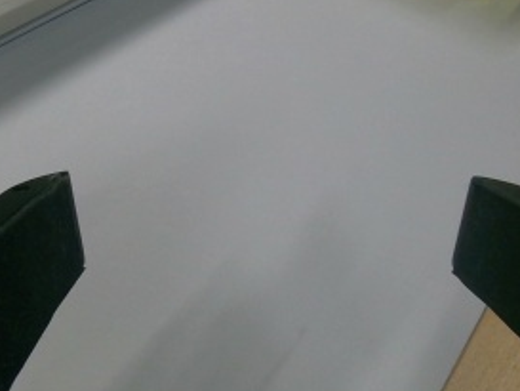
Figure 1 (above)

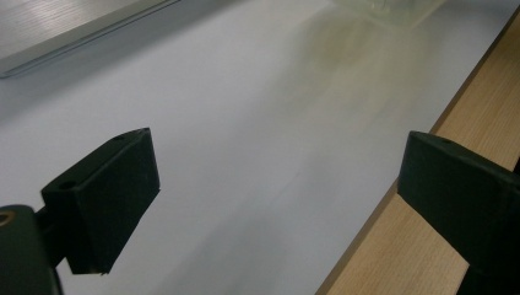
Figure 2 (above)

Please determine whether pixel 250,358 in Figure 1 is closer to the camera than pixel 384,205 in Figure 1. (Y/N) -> Y
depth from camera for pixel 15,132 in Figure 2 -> Roughly 17.2 cm
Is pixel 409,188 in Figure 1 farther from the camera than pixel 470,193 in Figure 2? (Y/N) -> Y
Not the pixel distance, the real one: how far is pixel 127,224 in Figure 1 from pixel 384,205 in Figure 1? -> Roughly 10.4 cm
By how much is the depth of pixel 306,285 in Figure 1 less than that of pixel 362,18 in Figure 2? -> 10.3 cm
